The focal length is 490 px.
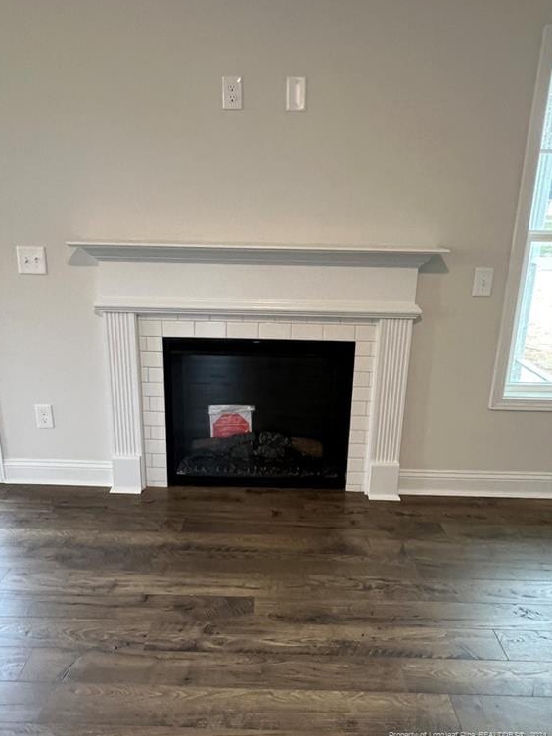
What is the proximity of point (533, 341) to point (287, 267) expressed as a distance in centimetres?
126

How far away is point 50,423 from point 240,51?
6.27ft

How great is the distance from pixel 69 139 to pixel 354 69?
1.24m

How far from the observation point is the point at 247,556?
6.52 feet

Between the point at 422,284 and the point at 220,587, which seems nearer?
the point at 220,587

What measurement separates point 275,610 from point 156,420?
110cm

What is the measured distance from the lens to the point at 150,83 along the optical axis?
2.05m

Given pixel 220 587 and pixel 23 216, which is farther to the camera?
pixel 23 216

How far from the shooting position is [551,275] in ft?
7.50

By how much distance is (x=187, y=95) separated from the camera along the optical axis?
2.06 m

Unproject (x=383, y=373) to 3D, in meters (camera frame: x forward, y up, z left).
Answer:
(2.32, -0.03, -0.51)

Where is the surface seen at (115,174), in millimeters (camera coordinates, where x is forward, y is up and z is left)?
(2153, 850, 703)

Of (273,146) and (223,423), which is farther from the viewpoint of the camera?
(223,423)

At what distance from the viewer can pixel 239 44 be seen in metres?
2.00

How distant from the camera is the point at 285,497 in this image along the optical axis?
7.99ft

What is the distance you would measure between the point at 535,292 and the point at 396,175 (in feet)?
2.81

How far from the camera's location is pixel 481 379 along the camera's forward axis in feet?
7.76

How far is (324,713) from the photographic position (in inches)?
52.9

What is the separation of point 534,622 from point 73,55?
280cm

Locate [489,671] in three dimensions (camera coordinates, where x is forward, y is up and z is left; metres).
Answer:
(1.49, -0.92, -0.65)

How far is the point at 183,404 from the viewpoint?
8.16ft
